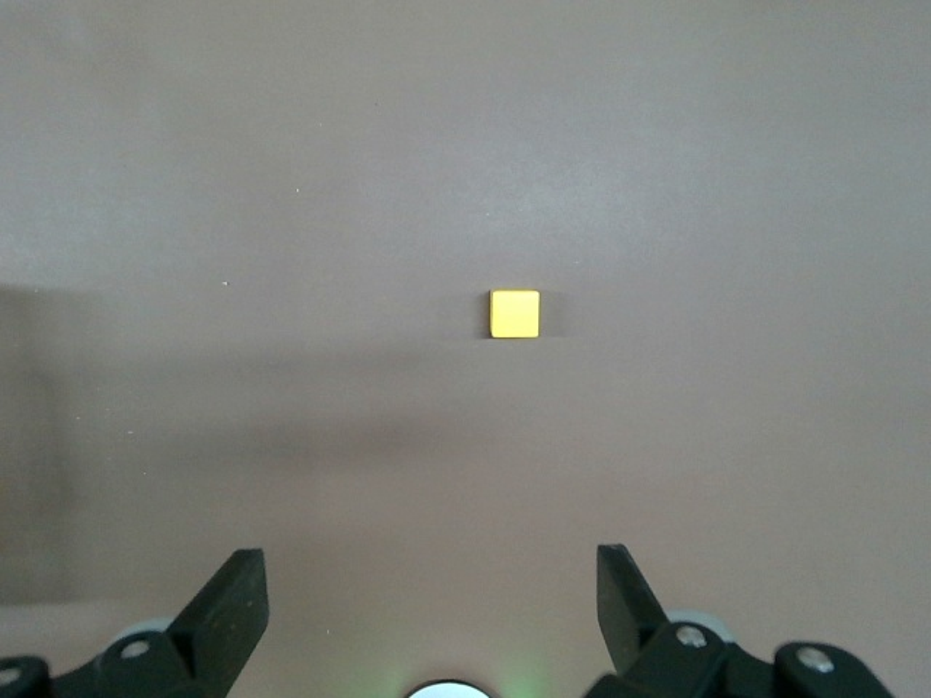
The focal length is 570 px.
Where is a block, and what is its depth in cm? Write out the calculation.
Location: (514, 314)
Edge pixels: (490, 314), (538, 314)
Apparent span = 538 - 490 = 48 px
Physical span ≈ 5.4 cm
Distance from the camera = focal length · physical span / apparent span = 570 · 5.4 / 48 = 64.1 cm
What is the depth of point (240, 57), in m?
0.616
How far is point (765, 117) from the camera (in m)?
0.626
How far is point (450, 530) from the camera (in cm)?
70.4
